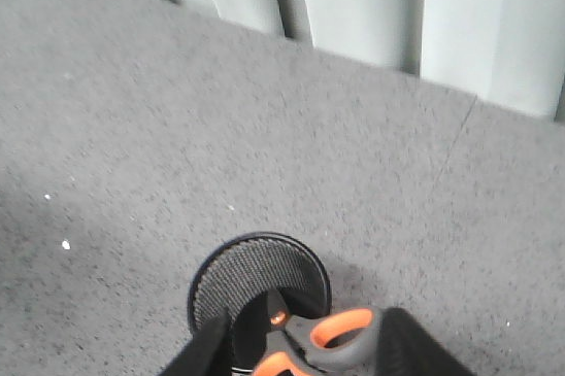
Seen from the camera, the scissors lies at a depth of 26.5 centimetres.
